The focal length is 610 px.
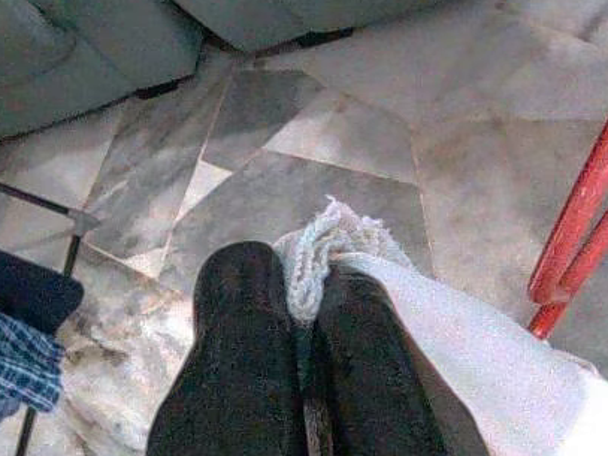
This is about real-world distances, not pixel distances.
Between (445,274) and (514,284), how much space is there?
0.288 feet

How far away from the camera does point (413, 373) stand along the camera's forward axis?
0.218 ft

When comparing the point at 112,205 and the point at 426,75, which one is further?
the point at 112,205

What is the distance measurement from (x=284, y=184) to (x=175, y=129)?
0.327 metres

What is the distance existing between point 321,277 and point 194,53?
1.161 meters

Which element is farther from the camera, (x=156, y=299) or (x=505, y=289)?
(x=156, y=299)

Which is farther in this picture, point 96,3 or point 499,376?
point 96,3

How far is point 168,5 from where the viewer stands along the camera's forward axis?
1.074 meters

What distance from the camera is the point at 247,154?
42.64 inches

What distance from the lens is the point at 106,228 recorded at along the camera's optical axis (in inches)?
46.54

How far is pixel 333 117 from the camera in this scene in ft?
3.373

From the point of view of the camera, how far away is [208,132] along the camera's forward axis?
45.75 inches

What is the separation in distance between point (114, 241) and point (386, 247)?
1.118 metres

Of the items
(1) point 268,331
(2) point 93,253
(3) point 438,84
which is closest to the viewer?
(1) point 268,331

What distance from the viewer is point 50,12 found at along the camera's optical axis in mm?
1054

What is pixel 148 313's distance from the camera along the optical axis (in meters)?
1.031

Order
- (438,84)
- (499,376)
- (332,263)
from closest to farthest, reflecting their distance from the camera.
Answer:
(332,263), (499,376), (438,84)

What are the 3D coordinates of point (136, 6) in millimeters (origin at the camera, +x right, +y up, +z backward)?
(-300, 396, -1062)

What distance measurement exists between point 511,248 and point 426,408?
782 millimetres

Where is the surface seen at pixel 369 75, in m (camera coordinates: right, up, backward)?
(0.108, 0.256, -1.032)

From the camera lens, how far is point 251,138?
3.603 feet

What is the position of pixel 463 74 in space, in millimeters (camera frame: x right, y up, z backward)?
(242, 235, -951)

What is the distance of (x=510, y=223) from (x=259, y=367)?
2.631 feet
